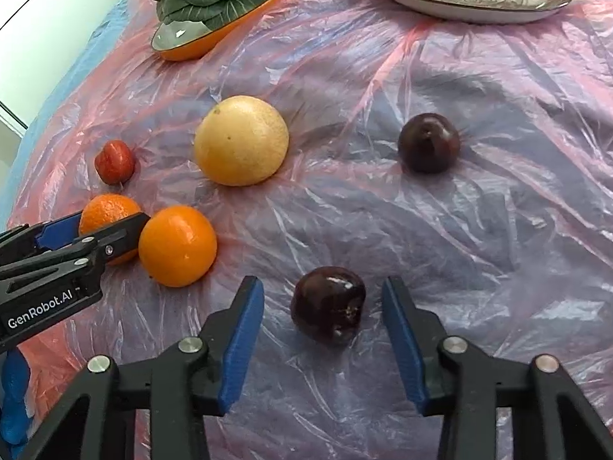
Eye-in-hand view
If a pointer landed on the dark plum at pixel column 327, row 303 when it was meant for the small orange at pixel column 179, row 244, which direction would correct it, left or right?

Left

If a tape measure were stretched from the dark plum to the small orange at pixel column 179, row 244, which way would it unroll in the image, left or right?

Left

